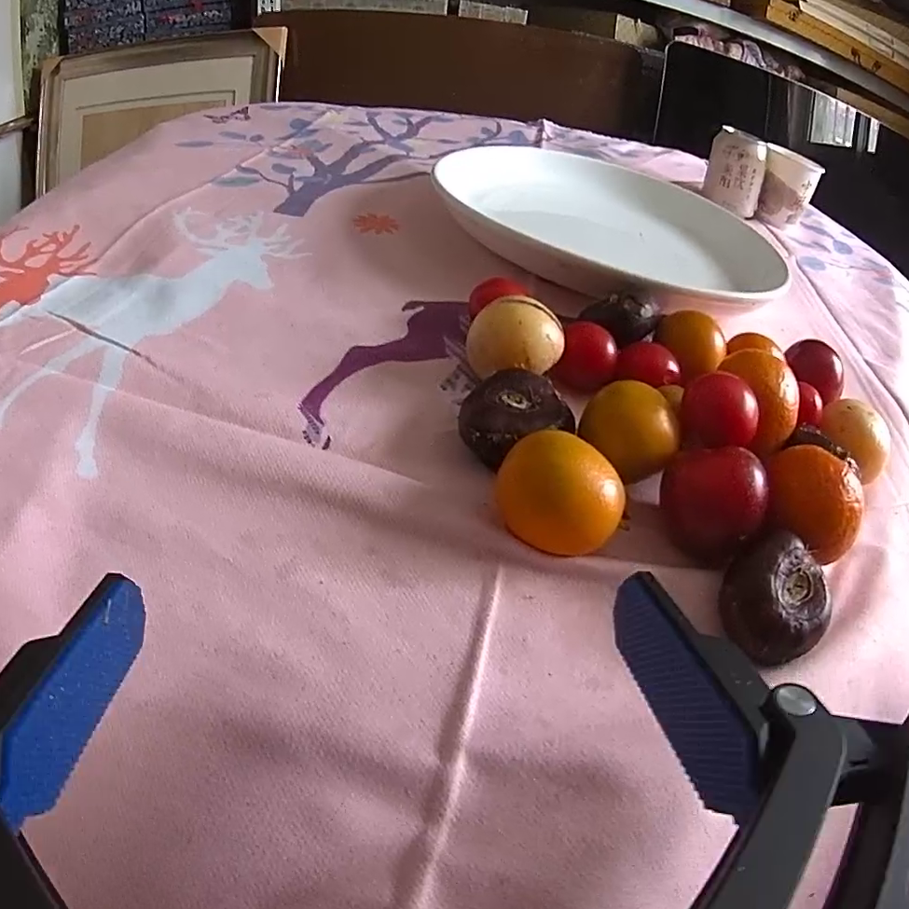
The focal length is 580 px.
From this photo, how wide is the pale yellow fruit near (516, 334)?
Approx. 0.039 m

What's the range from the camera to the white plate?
Approx. 0.386 m

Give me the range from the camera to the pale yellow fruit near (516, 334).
Approx. 0.217 m

